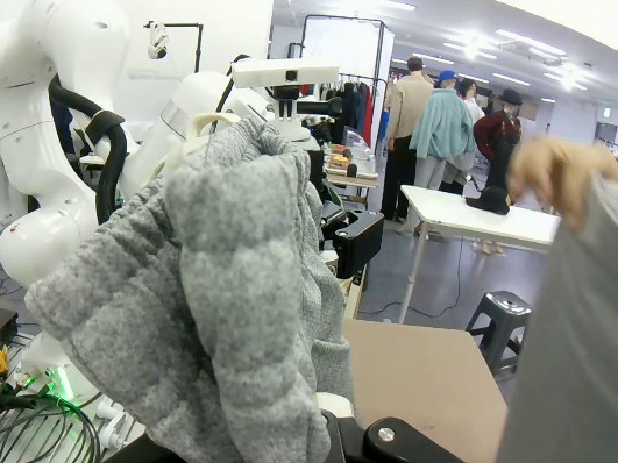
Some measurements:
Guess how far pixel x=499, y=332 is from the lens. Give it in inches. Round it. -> About 82 inches from the camera.
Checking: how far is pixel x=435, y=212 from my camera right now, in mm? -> Pixel x=435, y=212 sits about 1886 millimeters away.
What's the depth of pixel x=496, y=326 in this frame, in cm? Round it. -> 212 centimeters.
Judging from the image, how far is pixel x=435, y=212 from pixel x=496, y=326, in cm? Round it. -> 78 centimeters
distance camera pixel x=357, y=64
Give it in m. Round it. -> Somewhere near 4.50 meters.
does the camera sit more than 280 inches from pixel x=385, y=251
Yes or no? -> No.
